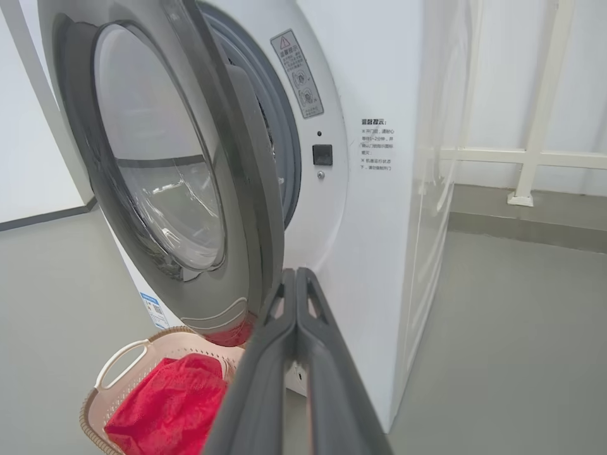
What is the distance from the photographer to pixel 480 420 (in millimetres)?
492

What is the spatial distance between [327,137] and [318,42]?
84 mm

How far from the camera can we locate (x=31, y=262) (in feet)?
3.372

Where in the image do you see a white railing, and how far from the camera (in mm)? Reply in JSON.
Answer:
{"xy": [544, 157], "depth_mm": 863}

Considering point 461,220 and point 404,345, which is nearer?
point 404,345

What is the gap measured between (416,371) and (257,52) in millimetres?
570

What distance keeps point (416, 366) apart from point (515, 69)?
2.645 feet

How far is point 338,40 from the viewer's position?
25.3 centimetres

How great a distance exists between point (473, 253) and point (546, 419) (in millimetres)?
446

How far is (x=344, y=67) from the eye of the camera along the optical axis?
0.850 feet

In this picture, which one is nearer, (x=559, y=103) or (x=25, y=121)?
(x=559, y=103)

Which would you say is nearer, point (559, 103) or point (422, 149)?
point (422, 149)

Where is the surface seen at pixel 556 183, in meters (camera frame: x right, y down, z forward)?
(0.775, -0.135, 0.971)

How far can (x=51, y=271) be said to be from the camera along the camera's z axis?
0.969 m

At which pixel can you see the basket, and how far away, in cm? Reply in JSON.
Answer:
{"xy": [124, 366], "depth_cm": 49.8}

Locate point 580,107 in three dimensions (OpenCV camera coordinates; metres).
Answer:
(0.725, -0.314, 0.821)

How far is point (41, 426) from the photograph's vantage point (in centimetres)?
52.9

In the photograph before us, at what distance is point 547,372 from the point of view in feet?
1.812

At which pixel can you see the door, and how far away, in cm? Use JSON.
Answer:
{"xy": [254, 221], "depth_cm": 22.4}

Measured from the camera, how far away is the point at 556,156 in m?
0.853
